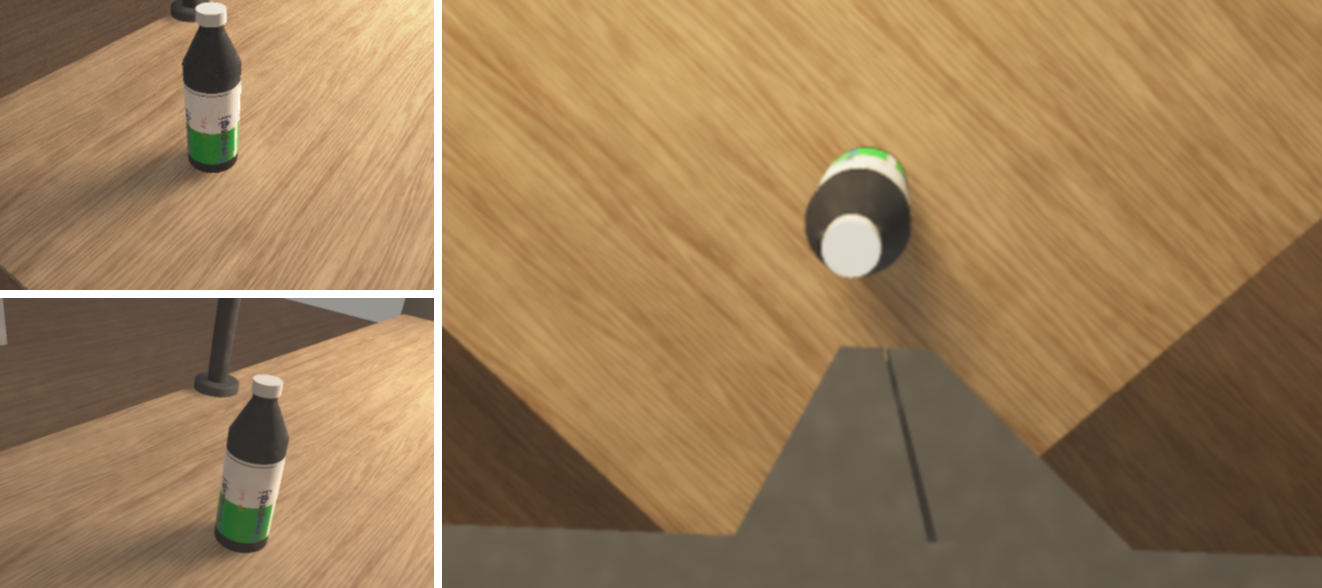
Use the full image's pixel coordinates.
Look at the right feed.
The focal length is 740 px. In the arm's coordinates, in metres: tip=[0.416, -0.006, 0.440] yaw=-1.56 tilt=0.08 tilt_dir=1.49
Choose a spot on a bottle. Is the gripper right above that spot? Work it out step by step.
Bottle: at (863, 204)
Spot straight below the gripper: (895, 135)
Offset right in the picture ≈ -0.016 m
Offset up in the picture ≈ -0.024 m
Picture right, in the arm's axes = (cos(yaw), sin(yaw)) = (cos(-1.56), sin(-1.56)) = (0.011, -1.000)
Picture up, in the arm's axes = (-sin(yaw), cos(yaw)) = (1.000, 0.011)
Move = offset right · picture right + offset up · picture up = -0.016 · (0.011, -1.000) + (-0.024) · (1.000, 0.011) = (-0.024, 0.016) m
Target = tip + move = (0.416, -0.006) + (-0.024, 0.016) = (0.392, 0.010) m
Length of the move = √((-0.024)² + 0.016²) = 0.029 m
Lined up (within 0.02 m)? 0.029 ≥ 0.02, so no
